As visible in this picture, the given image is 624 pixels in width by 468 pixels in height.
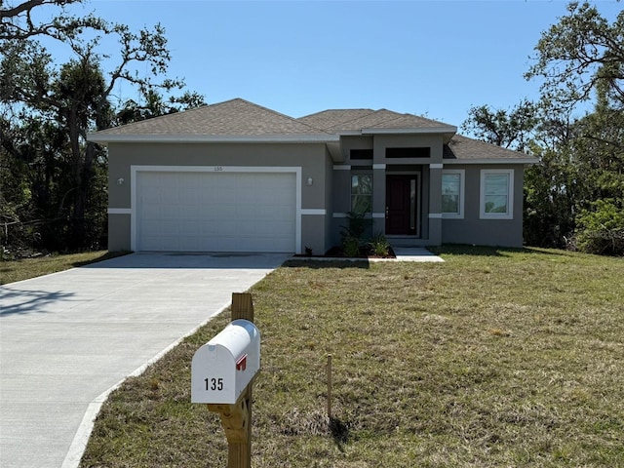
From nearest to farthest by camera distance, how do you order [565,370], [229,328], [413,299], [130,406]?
1. [229,328]
2. [130,406]
3. [565,370]
4. [413,299]

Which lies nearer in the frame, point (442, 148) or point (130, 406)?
point (130, 406)

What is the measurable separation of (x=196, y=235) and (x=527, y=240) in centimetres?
1566

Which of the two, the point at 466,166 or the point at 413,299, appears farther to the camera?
the point at 466,166

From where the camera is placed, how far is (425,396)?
449 centimetres

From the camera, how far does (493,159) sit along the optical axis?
18312 mm

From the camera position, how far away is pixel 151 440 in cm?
380

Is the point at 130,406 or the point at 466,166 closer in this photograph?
the point at 130,406

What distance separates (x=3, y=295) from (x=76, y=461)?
21.8ft

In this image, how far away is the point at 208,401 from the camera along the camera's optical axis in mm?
2207

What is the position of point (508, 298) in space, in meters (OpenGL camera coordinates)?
(3.08, -1.02, -8.45)

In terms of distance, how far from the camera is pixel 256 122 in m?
15.5

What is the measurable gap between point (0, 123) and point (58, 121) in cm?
214

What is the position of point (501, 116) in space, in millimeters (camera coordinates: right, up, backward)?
(12264, 7598, -34906)

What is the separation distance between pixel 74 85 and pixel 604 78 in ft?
66.8

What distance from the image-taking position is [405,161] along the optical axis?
17.4 m

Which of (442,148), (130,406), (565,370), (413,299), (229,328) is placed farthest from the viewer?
(442,148)

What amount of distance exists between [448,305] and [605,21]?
45.0 ft

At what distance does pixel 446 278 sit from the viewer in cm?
1038

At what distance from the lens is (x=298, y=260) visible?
13391 millimetres

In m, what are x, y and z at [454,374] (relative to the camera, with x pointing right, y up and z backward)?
(1.29, -1.27, -4.88)

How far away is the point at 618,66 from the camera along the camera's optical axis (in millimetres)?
17688

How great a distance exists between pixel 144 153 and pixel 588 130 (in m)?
19.0
